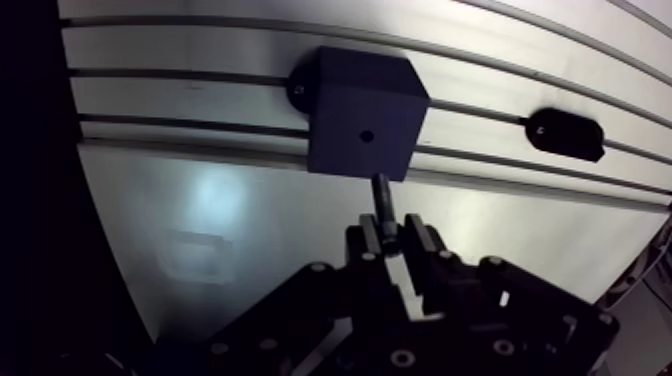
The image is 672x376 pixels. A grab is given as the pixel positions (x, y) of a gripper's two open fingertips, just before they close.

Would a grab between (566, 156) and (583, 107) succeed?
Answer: Yes

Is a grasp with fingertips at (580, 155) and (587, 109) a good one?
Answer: Yes

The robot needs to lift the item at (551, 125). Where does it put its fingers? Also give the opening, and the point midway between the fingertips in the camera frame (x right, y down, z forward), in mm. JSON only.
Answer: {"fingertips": [[560, 158], [574, 103]], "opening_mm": 67, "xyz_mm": [249, -61, 327]}

